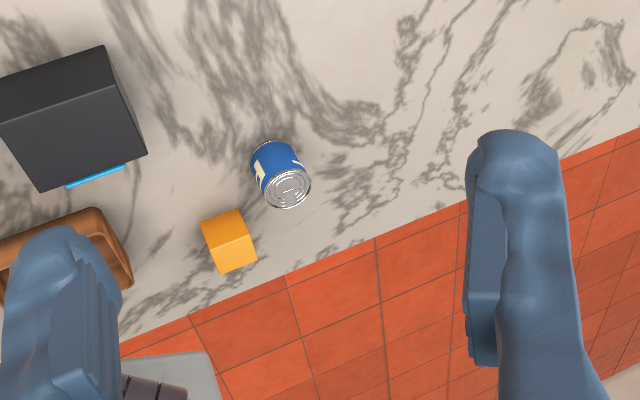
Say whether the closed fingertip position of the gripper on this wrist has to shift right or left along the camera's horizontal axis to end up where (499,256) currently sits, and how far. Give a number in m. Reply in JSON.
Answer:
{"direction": "right", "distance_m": 0.034}

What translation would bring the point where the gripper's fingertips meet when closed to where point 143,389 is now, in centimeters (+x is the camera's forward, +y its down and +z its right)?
(23.3, 10.8, -9.7)

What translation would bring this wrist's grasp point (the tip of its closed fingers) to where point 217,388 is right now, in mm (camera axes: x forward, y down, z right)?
(392, 157, -80)

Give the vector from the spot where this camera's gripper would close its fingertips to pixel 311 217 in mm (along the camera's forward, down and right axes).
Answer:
(677, 19, -4)

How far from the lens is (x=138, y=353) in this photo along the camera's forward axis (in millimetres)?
2237

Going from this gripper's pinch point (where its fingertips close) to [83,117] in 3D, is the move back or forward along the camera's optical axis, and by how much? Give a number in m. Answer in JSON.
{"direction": "forward", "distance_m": 0.375}

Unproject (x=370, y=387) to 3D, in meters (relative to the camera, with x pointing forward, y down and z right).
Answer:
(3.200, 0.996, 0.268)

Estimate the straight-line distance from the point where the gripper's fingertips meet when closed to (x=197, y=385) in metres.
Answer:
0.425

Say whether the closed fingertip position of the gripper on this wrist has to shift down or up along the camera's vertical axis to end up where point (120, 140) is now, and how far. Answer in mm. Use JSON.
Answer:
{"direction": "up", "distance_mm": 56}

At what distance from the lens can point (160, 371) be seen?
0.506m

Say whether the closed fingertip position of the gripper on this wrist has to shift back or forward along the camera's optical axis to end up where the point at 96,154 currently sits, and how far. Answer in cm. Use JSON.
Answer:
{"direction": "forward", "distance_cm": 40.3}

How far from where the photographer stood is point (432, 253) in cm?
257.2

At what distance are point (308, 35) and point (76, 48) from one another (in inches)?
8.73

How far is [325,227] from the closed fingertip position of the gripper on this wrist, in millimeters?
703

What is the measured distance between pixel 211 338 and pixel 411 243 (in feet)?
2.899

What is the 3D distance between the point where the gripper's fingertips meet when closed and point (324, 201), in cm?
66.6

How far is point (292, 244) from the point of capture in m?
0.821

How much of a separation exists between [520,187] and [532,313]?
0.087ft

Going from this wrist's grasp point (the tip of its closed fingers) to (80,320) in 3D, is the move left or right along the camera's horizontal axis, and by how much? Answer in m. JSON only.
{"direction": "left", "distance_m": 0.032}

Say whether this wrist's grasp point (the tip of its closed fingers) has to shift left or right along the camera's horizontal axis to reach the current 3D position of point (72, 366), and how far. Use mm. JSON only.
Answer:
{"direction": "left", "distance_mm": 30}
